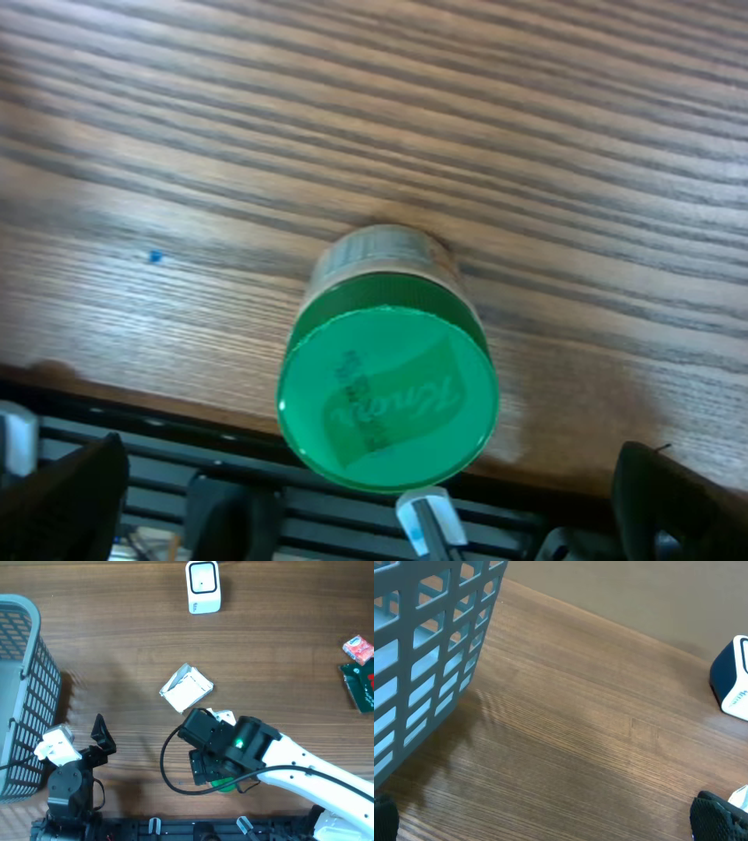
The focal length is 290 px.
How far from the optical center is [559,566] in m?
0.549

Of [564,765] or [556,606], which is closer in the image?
[564,765]

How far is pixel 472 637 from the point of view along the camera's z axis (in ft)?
0.683

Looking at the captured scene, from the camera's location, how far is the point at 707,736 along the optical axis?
0.409 meters

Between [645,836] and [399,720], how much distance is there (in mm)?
228

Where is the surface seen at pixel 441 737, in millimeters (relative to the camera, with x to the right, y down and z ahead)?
(-113, 34, 265)

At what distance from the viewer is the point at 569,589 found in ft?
1.878

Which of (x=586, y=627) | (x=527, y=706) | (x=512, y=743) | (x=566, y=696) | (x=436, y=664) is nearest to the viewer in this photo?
(x=436, y=664)

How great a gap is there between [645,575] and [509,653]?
30.9 cm

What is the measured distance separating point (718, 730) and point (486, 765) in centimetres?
34.3

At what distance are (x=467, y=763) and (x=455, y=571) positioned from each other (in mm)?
171

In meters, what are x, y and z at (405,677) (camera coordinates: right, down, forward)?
(-0.080, -0.012, 0.144)

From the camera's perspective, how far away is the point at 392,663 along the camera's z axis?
0.128 metres

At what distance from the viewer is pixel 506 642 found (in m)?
0.415

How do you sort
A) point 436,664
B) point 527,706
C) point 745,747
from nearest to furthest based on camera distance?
point 436,664 < point 527,706 < point 745,747

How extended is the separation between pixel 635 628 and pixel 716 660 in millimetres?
164

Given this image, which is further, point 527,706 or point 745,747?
point 745,747

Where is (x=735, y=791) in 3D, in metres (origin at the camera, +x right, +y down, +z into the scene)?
(0.206, 0.107, 0.345)

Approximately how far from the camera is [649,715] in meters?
0.401

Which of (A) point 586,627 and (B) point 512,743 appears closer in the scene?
(B) point 512,743

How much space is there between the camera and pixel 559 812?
251 mm

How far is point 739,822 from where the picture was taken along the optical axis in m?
0.076

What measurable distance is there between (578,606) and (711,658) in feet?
0.960
